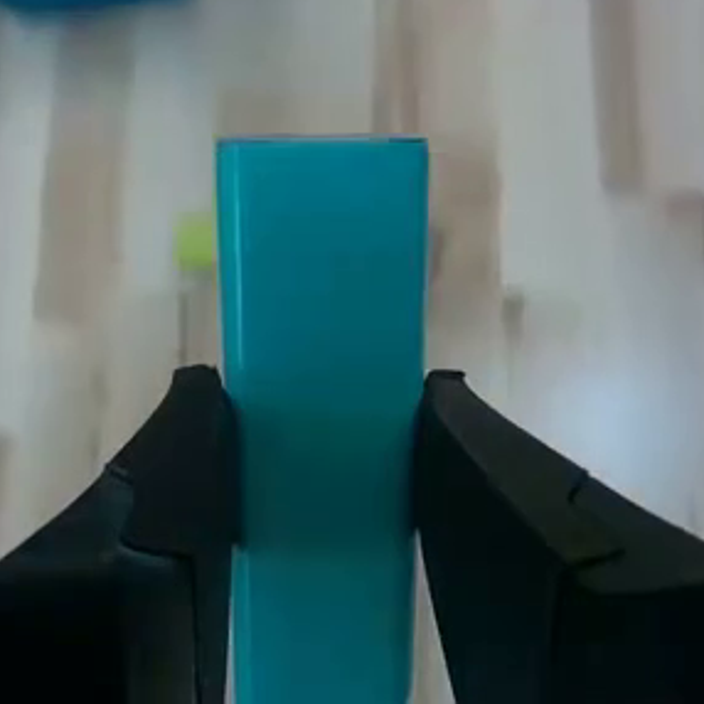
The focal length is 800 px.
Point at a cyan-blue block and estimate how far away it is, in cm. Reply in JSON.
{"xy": [318, 198], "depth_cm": 9.2}
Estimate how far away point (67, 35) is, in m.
0.413
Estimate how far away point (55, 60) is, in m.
0.412
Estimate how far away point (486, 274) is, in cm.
35.3
